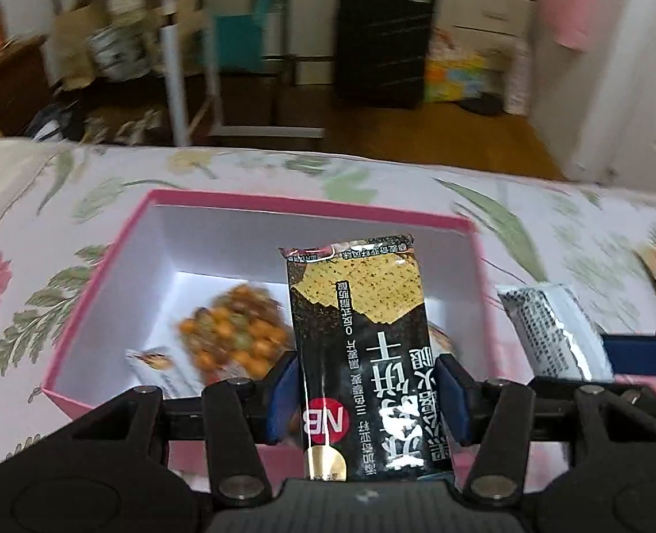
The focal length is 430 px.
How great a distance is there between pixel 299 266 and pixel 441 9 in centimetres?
173.9

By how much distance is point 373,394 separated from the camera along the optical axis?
14.3cm

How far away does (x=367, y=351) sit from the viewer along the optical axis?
0.150m

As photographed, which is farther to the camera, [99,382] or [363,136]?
[363,136]

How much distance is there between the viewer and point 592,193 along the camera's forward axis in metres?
0.562

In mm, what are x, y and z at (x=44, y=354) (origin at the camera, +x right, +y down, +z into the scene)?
(-284, 87, 355)

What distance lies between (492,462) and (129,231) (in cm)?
33.5

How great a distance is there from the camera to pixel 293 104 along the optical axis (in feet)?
5.227

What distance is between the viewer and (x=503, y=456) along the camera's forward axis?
0.215 ft

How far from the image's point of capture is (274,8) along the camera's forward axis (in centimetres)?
135.7

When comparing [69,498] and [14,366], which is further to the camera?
[14,366]

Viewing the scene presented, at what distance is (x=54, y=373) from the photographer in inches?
9.42

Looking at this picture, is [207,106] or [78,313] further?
[207,106]

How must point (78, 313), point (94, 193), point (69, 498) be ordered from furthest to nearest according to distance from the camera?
point (94, 193), point (78, 313), point (69, 498)

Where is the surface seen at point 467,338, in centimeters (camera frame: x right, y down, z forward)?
(10.8, 5.6, 32.0)

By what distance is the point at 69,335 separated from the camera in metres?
0.259

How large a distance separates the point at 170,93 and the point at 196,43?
1.632 ft

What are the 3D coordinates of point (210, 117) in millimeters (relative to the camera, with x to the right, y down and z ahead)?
(-385, -477, 1298)

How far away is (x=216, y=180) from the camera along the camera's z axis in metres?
0.548

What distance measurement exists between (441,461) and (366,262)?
8.1 cm

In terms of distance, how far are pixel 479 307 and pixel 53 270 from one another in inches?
17.89

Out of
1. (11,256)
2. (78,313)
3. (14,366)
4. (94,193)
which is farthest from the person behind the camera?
(94,193)

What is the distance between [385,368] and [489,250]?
1.176 ft
